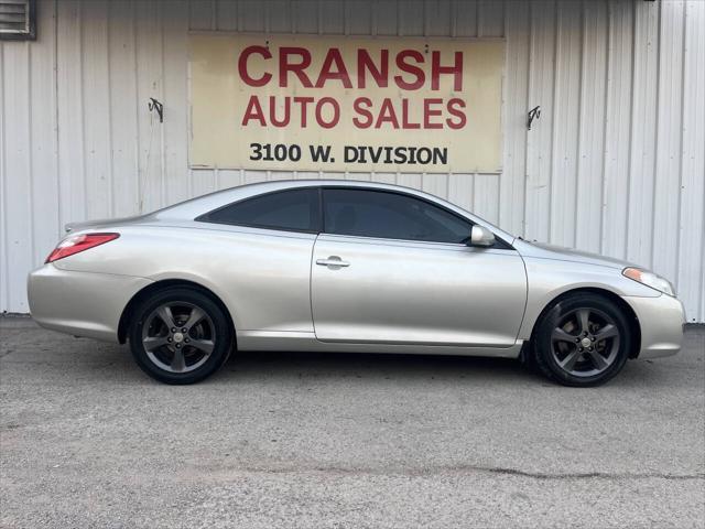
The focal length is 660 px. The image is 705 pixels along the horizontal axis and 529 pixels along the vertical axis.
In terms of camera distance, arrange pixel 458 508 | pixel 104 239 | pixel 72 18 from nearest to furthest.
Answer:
1. pixel 458 508
2. pixel 104 239
3. pixel 72 18

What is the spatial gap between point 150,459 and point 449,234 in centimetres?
274

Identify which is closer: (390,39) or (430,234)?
(430,234)

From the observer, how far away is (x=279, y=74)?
7637 millimetres

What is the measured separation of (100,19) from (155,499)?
6.21 metres

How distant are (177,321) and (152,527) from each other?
7.06 feet

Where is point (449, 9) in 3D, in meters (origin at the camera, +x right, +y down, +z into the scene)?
(1.14, -2.99, 7.68)

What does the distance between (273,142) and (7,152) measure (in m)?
3.10

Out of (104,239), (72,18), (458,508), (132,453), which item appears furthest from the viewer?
(72,18)

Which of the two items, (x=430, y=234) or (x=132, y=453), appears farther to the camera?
(x=430, y=234)

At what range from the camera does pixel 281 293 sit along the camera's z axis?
194 inches

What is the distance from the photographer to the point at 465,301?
4961 mm

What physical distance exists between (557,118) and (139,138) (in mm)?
4945

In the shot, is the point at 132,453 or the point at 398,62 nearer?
the point at 132,453

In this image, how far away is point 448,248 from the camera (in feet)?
16.7

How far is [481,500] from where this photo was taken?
331cm

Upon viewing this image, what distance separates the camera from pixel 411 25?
25.1 feet

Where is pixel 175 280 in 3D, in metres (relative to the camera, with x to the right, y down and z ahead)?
(-1.33, 0.12, 4.92)

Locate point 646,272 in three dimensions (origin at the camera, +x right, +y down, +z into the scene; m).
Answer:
(2.35, 0.07, 5.25)

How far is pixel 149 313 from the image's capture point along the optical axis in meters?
4.88

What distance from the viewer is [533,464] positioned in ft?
12.3

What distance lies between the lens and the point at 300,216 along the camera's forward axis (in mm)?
5164

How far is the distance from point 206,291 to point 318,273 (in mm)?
858
